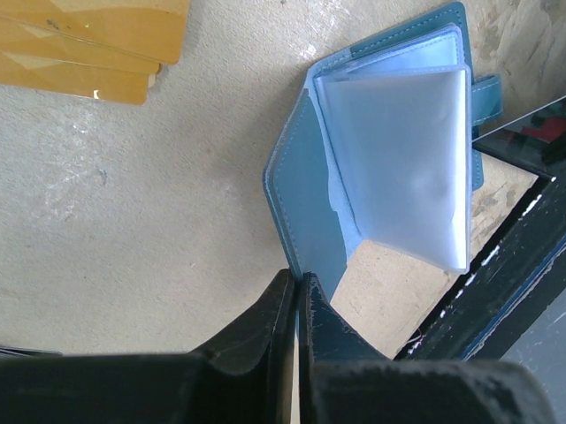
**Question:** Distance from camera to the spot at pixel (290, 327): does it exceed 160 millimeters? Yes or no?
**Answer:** No.

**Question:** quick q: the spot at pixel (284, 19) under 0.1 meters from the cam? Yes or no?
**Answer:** No.

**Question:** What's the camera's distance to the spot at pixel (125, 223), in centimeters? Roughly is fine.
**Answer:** 18 centimeters.

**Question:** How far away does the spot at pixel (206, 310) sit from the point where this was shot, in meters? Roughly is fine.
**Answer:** 0.22 meters.

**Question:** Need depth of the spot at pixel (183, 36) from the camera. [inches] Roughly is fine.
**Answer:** 5 inches.

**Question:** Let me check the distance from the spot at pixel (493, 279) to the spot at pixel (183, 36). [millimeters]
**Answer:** 266 millimeters.

